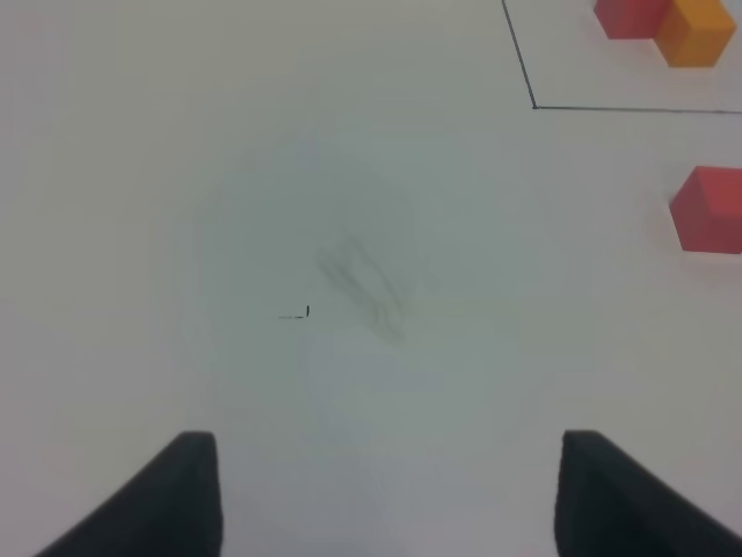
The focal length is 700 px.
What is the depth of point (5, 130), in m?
0.461
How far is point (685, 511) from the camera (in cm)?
9.8
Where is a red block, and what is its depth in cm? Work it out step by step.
Location: (707, 205)
Edges: (706, 167), (706, 251)
Size in the image = 251 − 167 = 84 px
True size ≈ 5.3 cm
Distance from the camera = focal length × true size ÷ size in the image = 700 × 5.3 ÷ 84 = 44.2 cm
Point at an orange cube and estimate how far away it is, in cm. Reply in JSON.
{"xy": [697, 29], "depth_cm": 54.5}
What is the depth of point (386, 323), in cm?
40.3
